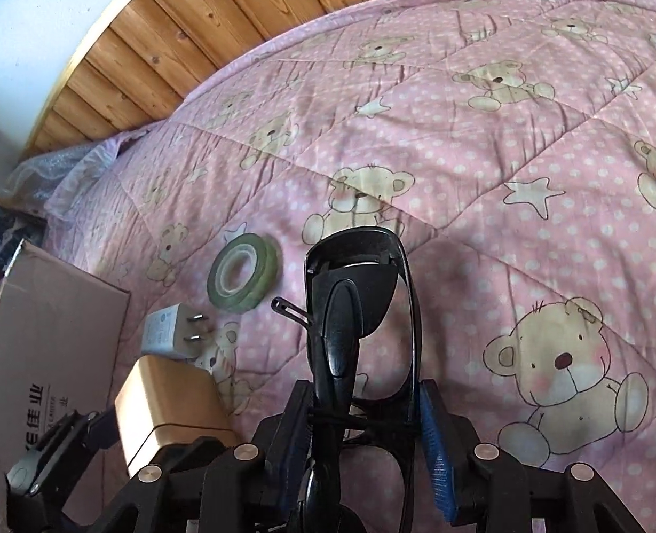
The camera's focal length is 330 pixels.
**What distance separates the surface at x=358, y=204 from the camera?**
173 mm.

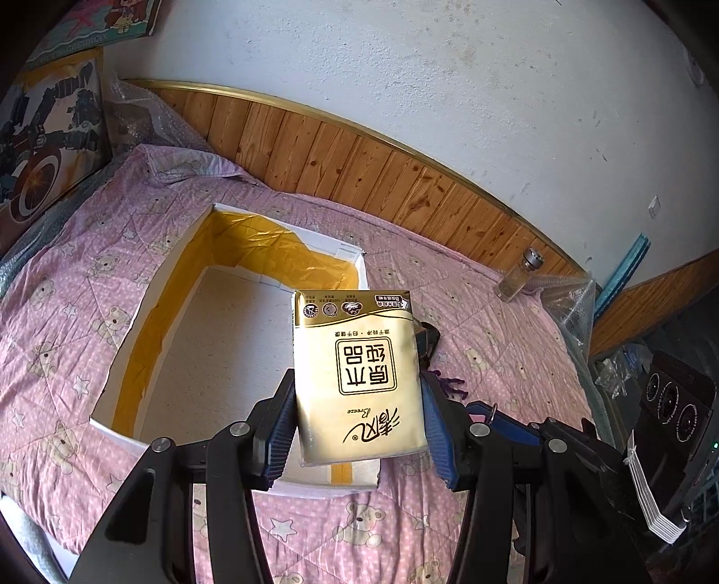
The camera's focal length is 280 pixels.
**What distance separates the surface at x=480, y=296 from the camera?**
730 mm.

